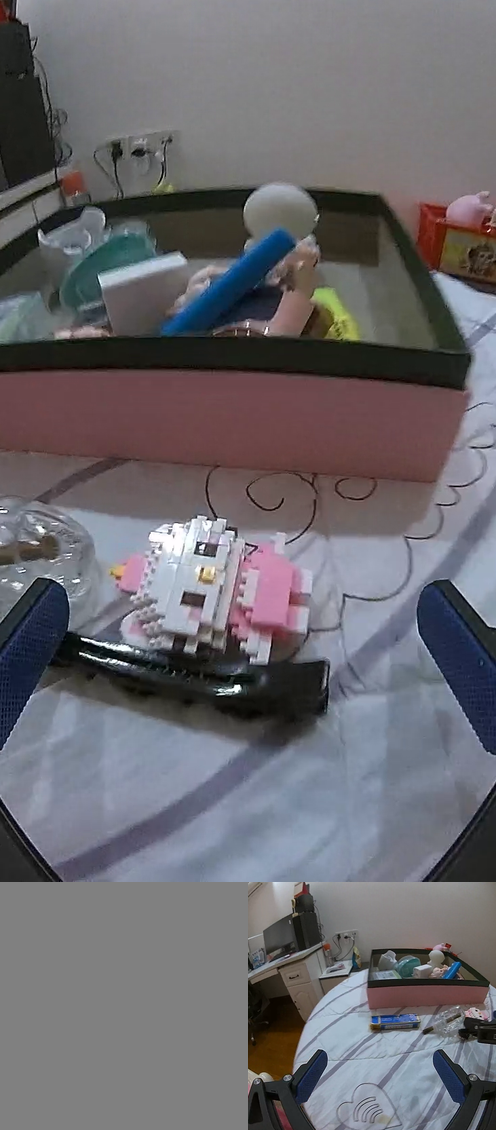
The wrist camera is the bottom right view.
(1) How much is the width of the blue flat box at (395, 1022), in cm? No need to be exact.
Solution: Best guess: 2 centimeters.
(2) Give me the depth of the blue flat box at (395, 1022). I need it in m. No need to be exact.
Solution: Around 0.19 meters.
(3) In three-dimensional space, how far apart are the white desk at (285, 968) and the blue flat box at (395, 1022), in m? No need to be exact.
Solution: I get 1.08 meters.
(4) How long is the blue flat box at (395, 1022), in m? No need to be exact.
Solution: Roughly 0.08 meters.
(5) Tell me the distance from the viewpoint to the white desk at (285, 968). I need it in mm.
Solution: I'd say 800 millimeters.
